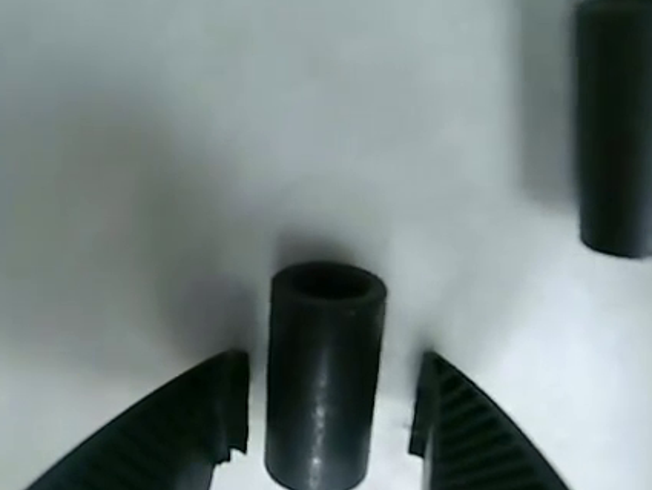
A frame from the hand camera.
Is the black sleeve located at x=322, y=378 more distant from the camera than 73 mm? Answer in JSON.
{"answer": true}
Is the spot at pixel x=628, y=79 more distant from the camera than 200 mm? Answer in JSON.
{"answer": false}
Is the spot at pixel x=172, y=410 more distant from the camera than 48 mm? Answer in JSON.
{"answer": true}
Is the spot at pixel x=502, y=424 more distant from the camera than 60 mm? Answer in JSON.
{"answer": true}
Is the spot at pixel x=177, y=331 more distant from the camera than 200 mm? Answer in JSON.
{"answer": false}
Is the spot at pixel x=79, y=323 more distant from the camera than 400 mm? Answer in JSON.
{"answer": false}
